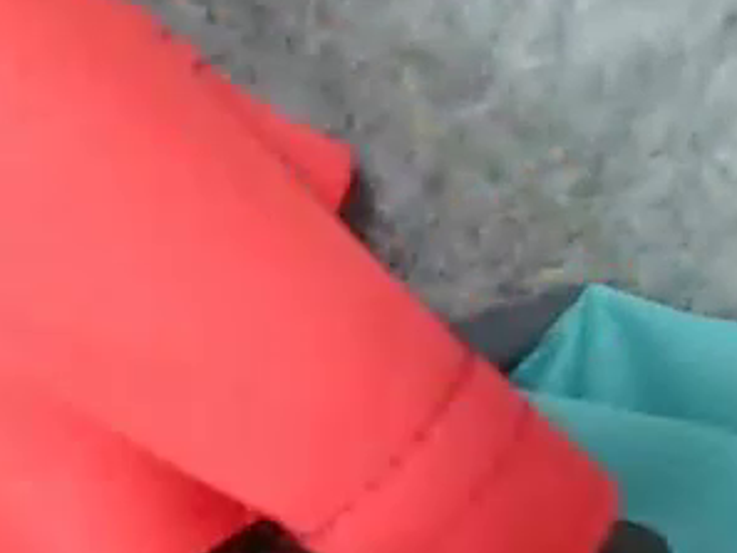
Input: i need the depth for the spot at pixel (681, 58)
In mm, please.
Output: About 109 millimeters.
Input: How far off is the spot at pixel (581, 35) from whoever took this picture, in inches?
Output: About 4.3 inches.
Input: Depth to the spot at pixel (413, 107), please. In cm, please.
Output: About 11.2 centimeters.
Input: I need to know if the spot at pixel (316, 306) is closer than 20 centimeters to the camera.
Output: Yep.
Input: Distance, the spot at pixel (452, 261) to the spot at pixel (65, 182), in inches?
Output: About 1.6 inches.
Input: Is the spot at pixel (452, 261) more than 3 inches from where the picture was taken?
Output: Yep.
